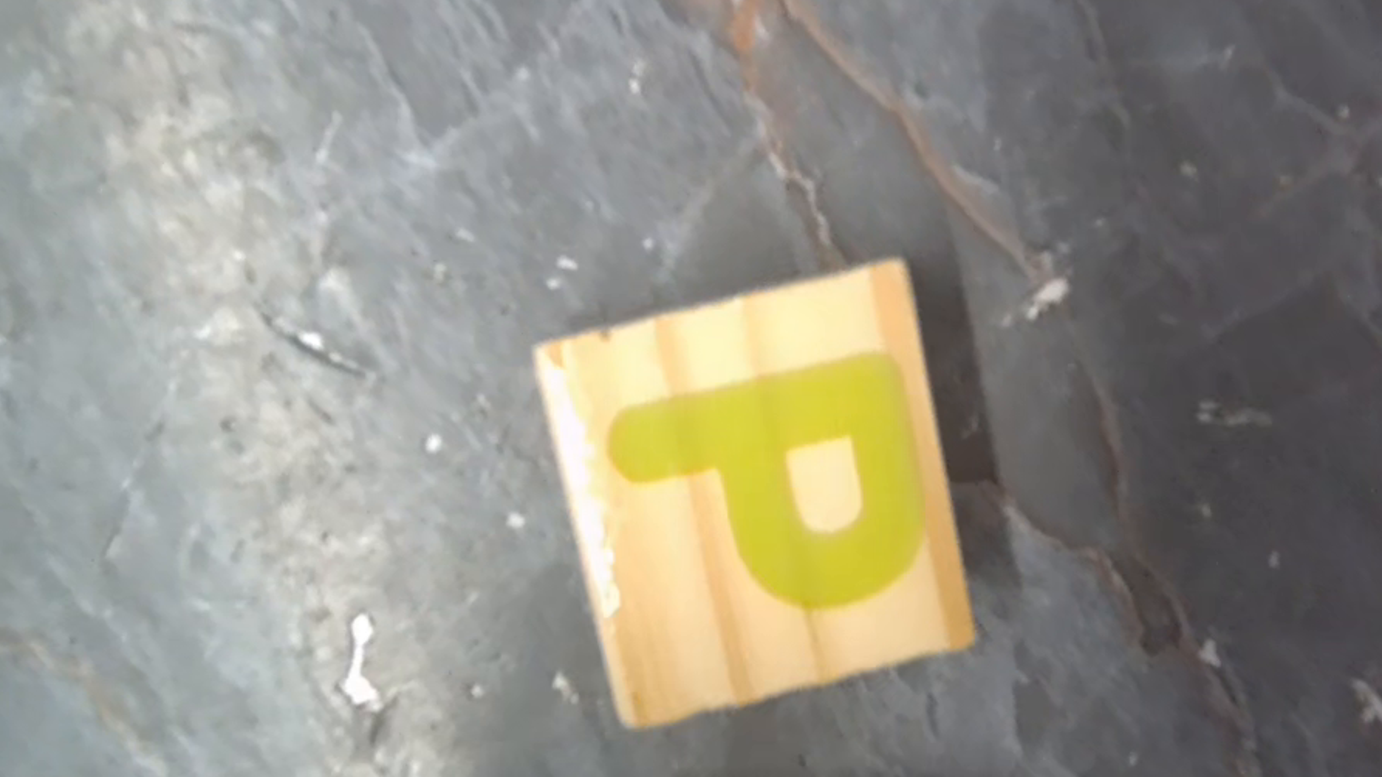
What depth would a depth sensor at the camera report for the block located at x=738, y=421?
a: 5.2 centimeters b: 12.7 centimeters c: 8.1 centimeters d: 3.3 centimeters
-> c
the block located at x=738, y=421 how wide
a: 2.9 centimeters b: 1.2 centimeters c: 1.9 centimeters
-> a
